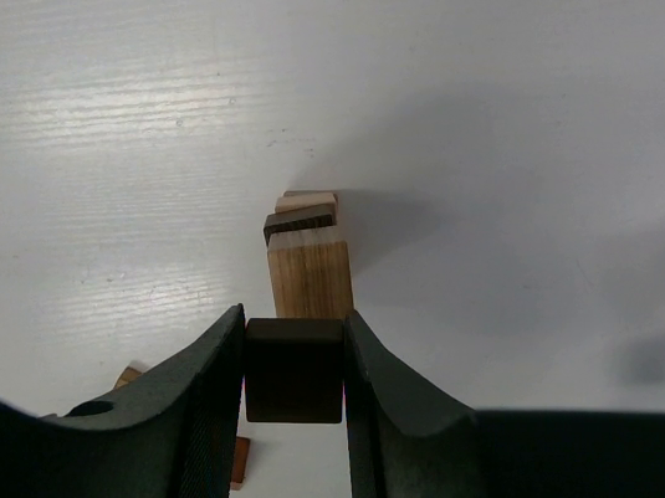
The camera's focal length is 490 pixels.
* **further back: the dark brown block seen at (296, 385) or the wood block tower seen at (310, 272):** The wood block tower.
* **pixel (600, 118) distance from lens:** 10.8 in.
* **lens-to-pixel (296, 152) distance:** 10.7 in.
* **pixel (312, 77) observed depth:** 10.3 in.
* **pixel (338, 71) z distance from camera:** 10.3 in.
